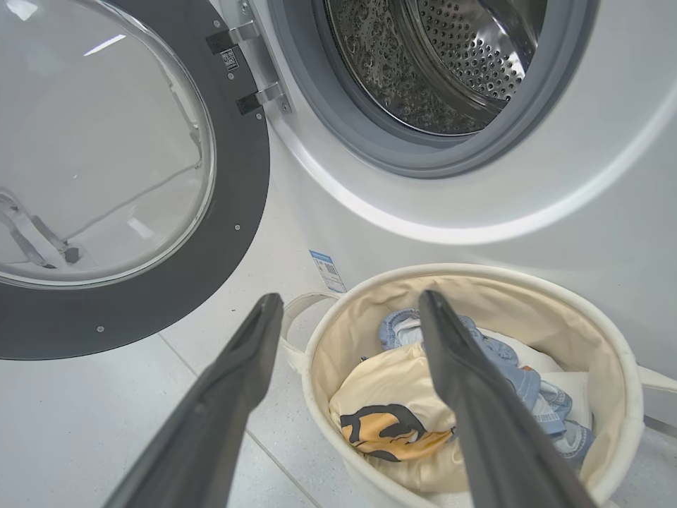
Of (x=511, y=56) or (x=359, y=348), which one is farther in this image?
(x=511, y=56)

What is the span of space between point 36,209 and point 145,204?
99mm

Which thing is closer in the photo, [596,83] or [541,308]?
[596,83]

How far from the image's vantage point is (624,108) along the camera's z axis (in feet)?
0.769

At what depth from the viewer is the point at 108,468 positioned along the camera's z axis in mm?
612

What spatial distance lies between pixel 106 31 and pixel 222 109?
13.3 centimetres

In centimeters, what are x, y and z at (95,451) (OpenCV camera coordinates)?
(-45.5, 37.1, 65.2)

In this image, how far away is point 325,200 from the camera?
548mm

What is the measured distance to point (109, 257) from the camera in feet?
1.307

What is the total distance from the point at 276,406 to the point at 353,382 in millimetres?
291

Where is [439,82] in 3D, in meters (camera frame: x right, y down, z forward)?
(0.204, -0.346, 0.694)

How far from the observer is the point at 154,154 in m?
0.404

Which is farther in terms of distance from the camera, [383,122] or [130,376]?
[130,376]

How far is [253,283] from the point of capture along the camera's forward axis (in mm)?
930

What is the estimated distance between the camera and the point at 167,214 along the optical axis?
426mm

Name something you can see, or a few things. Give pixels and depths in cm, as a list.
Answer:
- washing machine (642, 176): 23.9 cm
- small blue label (327, 269): 70.8 cm

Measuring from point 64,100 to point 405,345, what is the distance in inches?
17.09

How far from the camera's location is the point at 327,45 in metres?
0.453
